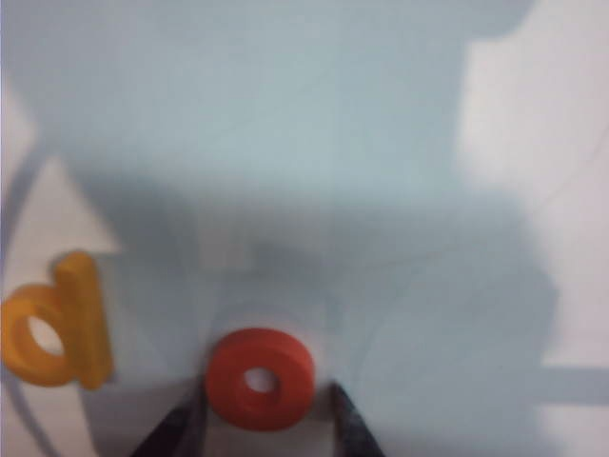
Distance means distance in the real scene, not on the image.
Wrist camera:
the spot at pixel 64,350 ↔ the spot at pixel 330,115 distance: 0.073 metres.
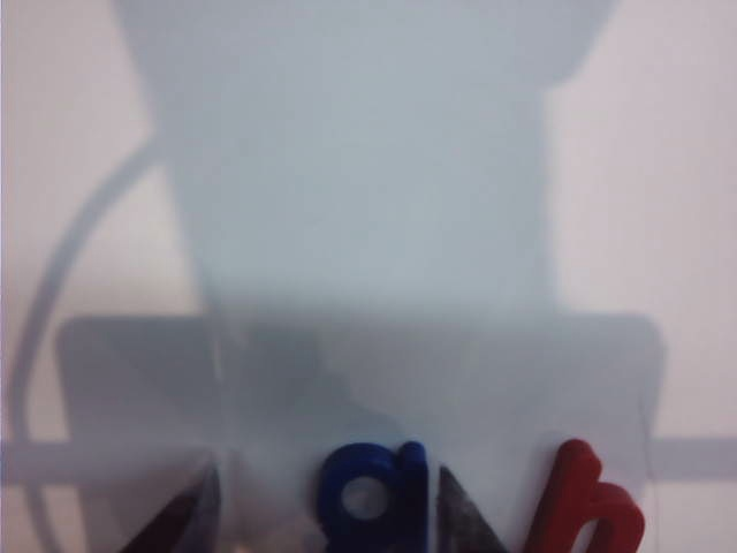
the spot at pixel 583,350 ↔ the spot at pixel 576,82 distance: 0.050 metres.
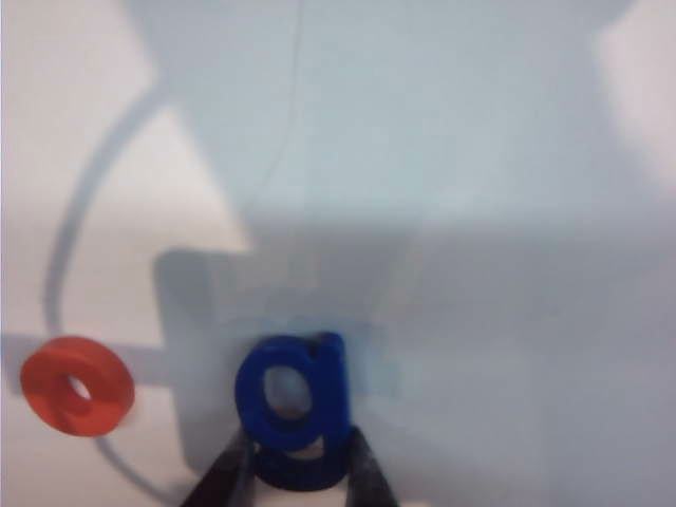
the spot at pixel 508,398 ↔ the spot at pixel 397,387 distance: 0.023 metres.
